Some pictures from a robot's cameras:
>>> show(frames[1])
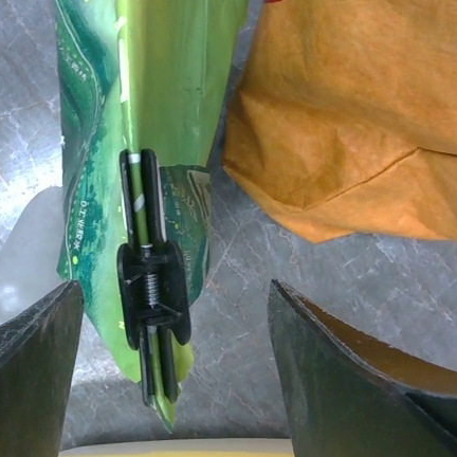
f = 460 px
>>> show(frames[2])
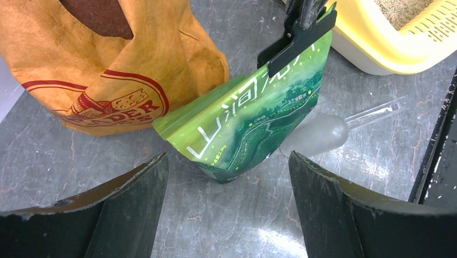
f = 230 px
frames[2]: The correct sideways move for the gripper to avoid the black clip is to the left.
